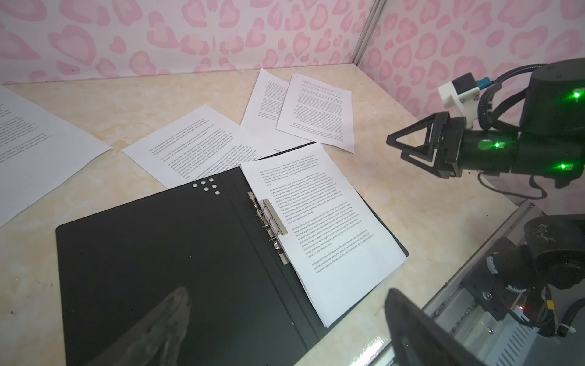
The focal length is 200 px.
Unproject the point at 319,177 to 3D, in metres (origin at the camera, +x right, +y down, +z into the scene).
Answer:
(0.074, -0.011, 0.449)

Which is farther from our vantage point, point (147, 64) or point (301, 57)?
point (301, 57)

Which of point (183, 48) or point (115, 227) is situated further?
point (183, 48)

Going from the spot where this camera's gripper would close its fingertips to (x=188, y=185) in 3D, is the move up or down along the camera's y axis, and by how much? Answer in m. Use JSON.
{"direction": "up", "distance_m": 0.045}

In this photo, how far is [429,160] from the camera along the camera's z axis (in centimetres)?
30.2

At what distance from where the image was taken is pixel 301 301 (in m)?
0.302

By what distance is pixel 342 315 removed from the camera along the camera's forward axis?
304 millimetres

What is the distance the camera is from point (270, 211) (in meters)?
0.349

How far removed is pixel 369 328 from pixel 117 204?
0.428 metres

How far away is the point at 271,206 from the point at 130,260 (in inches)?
8.38

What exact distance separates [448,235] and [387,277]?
0.198 m

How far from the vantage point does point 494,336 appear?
13.20 inches

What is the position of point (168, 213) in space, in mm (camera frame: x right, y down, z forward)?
(-191, 47, 334)

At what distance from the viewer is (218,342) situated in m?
0.256

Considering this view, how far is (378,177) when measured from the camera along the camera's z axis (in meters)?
0.493

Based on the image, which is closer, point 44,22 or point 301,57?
point 44,22

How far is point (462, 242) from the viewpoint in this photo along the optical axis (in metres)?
0.435

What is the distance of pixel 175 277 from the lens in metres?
0.285

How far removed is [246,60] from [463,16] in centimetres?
64.8

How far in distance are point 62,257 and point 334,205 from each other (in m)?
0.423

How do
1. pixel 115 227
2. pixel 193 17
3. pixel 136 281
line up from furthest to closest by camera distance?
1. pixel 193 17
2. pixel 115 227
3. pixel 136 281

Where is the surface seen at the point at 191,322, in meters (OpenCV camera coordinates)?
(-0.120, 0.167, 0.262)

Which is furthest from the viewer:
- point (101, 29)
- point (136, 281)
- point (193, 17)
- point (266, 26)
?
point (266, 26)

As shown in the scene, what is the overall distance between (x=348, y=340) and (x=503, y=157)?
0.316 meters

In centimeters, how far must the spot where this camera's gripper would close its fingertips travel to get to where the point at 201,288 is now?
23.9

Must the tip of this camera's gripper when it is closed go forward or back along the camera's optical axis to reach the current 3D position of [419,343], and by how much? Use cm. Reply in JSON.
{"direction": "back", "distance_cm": 2.3}

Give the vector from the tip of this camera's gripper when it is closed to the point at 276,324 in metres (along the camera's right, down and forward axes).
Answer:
(-0.011, 0.130, 0.186)
